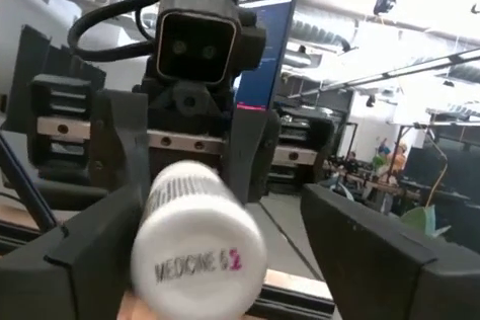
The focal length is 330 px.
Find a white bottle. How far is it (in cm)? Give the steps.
Location: (200, 259)
Opposite edges: (135, 240), (263, 240)
Span in pixels = 263 - 135 = 128 px
Physical span ≈ 3.1 cm
Distance from the camera = focal length × physical span / span in pixels = 330 × 3.1 / 128 = 8.0 cm
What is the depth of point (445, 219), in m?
3.48
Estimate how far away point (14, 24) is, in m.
4.69
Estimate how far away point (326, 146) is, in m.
0.20
